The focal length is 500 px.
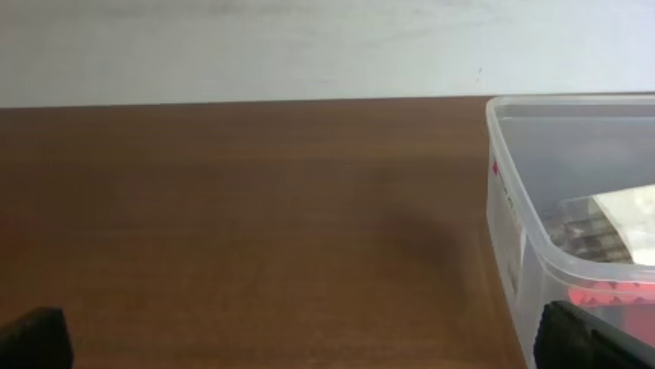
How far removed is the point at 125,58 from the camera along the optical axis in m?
0.62

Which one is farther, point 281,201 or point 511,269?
point 281,201

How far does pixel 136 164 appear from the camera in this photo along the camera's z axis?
508mm

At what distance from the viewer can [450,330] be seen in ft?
1.03

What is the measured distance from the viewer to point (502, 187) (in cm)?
31.3

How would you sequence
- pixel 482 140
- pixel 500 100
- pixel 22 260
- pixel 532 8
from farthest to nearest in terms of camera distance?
pixel 532 8 → pixel 482 140 → pixel 22 260 → pixel 500 100

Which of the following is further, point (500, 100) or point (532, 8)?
point (532, 8)

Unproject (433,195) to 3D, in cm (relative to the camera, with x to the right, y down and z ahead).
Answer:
(9.2, 0.9, 43.6)

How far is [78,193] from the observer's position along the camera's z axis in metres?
0.47

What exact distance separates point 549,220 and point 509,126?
85 millimetres

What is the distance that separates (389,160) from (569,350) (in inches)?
15.96

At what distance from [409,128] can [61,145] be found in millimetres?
399

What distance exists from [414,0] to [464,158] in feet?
0.67

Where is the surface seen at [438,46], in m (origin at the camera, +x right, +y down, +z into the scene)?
(0.132, -0.166, 0.588)

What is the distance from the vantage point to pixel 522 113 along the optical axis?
359 mm

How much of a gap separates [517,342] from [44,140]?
0.54 meters

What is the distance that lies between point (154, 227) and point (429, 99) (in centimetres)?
36.5

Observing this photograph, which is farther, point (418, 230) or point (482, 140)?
point (482, 140)

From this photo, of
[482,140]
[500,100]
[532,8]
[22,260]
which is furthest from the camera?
[532,8]

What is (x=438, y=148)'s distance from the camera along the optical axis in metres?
0.51

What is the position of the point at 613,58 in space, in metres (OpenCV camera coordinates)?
(0.336, -0.149, 0.583)

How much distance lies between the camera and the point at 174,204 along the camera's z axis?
0.44m

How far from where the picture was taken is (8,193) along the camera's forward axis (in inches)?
18.54
